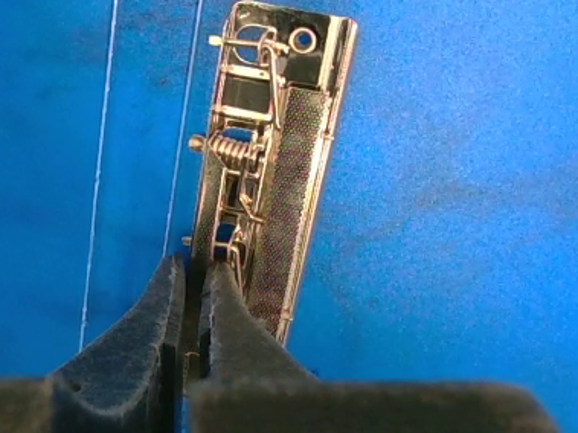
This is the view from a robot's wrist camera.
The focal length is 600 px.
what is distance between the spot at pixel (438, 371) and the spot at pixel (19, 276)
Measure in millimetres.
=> 116
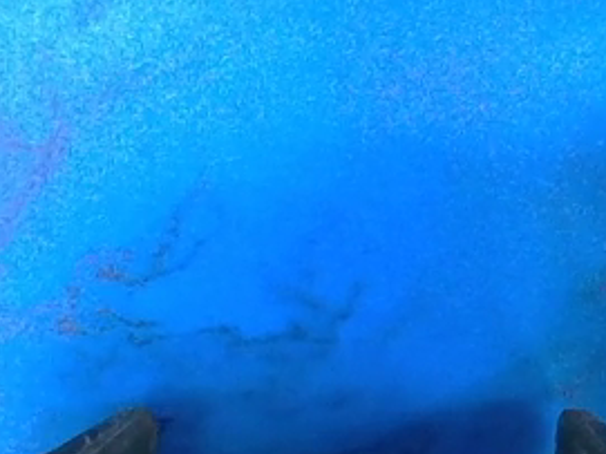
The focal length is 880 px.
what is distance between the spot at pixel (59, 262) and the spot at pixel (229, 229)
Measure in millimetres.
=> 27
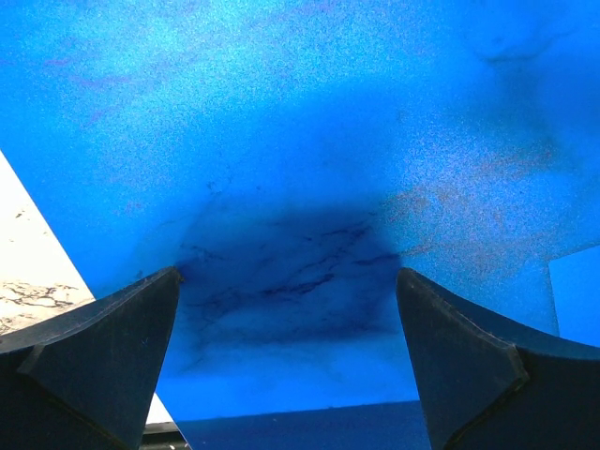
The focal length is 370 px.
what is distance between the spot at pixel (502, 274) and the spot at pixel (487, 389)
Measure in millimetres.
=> 89
